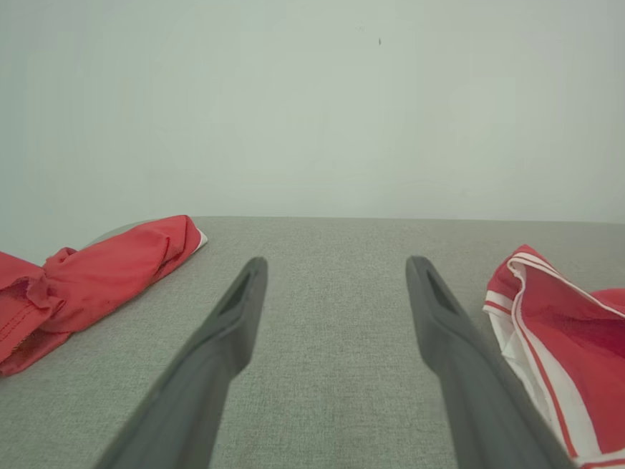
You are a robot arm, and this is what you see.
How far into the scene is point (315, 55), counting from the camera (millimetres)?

Roughly 573 mm.

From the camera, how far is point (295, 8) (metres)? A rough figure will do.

0.55 m, roughly.

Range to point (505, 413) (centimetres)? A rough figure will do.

Looks like 6 cm.

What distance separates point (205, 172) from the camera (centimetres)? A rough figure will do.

Somewhere near 65 cm.

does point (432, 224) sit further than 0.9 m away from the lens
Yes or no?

No

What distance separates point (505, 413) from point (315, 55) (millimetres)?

Somewhere around 609 mm.

